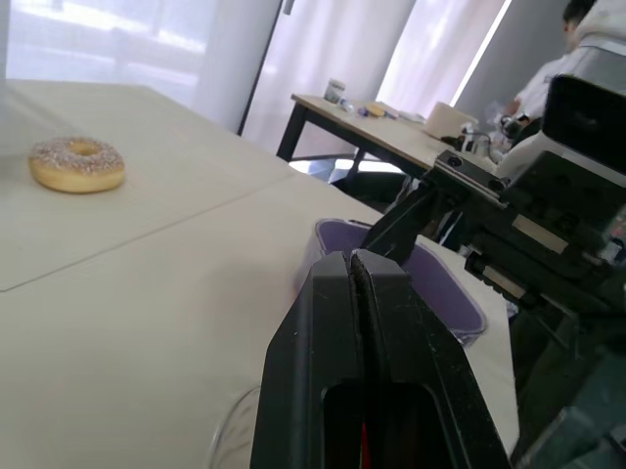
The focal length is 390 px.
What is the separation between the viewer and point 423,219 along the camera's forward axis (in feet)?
0.517

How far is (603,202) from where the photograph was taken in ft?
0.424

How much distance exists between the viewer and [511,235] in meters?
0.142

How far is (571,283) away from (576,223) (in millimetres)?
22

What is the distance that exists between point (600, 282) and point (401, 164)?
3.799ft

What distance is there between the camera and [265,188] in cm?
57.6

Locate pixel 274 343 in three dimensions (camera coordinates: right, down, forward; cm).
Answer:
(-0.7, 2.0, 7.0)

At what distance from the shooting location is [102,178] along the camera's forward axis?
0.396m

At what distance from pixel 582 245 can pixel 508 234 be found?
0.077ft

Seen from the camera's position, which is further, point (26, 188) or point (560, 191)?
point (26, 188)

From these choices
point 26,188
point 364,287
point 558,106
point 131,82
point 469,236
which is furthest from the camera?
point 131,82

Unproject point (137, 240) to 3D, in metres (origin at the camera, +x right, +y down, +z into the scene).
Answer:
(-0.166, 0.006, 0.359)

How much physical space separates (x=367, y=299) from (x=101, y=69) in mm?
946

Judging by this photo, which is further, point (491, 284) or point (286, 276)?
point (286, 276)

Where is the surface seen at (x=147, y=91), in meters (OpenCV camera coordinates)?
(-0.324, -0.277, 0.740)

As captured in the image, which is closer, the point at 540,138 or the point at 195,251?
the point at 540,138

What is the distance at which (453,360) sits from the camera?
6.2cm

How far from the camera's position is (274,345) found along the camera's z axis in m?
0.069

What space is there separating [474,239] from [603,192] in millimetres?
45

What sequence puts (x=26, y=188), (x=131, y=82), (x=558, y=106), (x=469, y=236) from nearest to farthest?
(x=558, y=106)
(x=469, y=236)
(x=26, y=188)
(x=131, y=82)

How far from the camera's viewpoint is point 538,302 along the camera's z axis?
146mm

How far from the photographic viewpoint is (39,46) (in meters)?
0.691

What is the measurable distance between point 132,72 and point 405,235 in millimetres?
927
